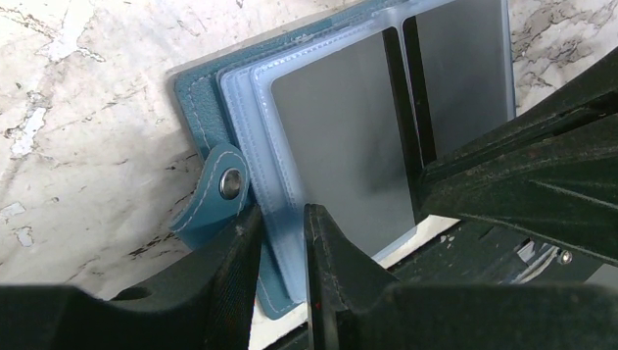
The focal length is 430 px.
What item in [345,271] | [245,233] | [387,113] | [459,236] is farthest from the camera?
[459,236]

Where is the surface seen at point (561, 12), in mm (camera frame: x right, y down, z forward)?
(137, -88, 228)

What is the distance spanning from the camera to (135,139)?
127 millimetres

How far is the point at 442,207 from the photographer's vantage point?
15.3cm

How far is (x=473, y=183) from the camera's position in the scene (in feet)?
0.460

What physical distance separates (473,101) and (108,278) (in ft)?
0.535

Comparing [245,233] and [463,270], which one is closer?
[245,233]

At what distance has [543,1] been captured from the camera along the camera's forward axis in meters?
0.217

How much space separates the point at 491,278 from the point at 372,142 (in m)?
0.150

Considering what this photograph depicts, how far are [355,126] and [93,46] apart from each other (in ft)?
0.296

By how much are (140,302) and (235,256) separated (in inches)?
1.22

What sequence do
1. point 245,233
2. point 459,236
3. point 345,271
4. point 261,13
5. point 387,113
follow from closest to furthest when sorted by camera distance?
point 345,271, point 245,233, point 261,13, point 387,113, point 459,236

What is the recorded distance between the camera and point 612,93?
0.126 meters

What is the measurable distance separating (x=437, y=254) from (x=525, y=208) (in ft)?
0.280

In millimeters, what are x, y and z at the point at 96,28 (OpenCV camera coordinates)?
(-58, -40, 113)

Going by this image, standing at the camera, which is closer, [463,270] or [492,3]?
[492,3]

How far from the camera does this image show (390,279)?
3.28 inches

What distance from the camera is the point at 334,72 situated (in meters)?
0.147

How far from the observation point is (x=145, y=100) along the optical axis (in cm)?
12.5

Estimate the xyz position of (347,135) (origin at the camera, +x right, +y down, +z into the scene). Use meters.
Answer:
(0.014, -0.015, 0.158)

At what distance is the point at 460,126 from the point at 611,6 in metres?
0.155

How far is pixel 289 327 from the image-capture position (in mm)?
182
